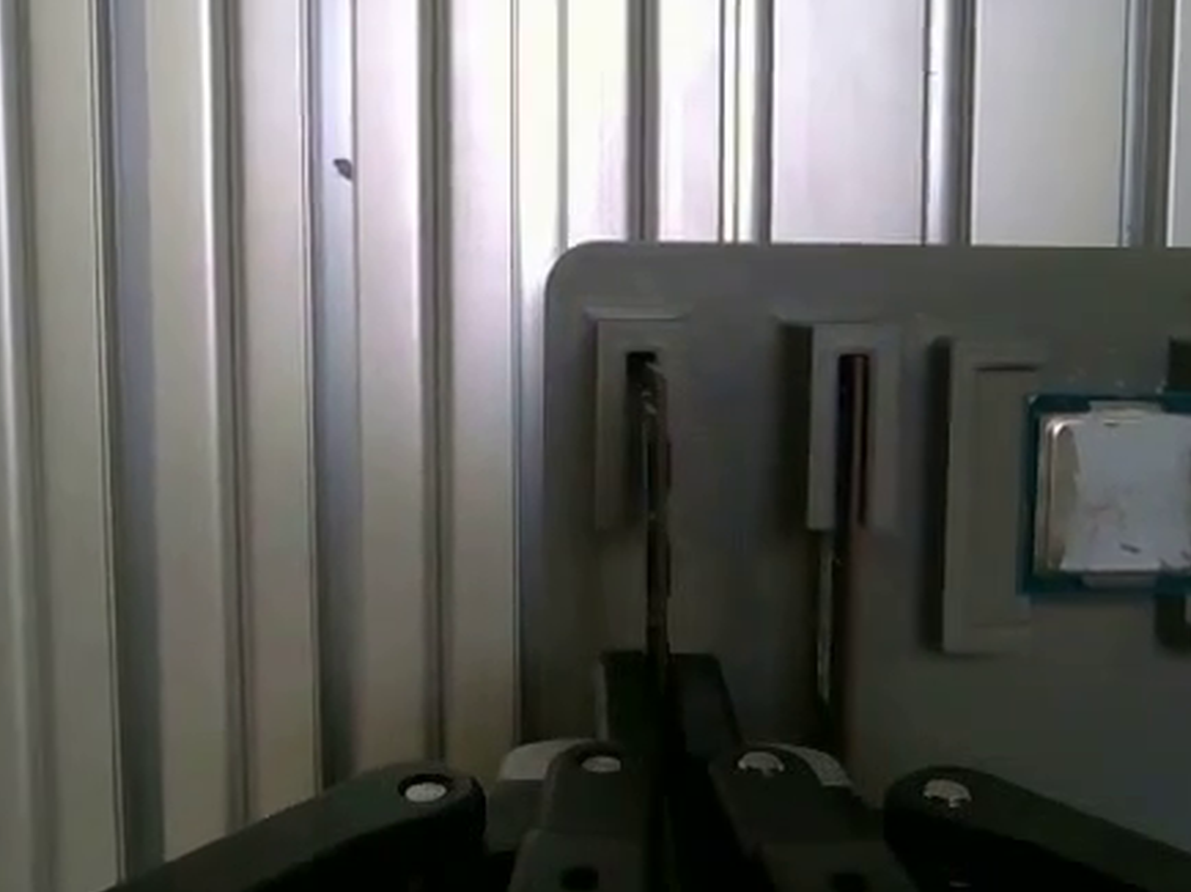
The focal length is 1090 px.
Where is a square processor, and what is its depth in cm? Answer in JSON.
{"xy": [1121, 467], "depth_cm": 19.3}
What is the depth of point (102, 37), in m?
0.204
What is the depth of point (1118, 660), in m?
0.207
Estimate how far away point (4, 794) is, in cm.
21.4
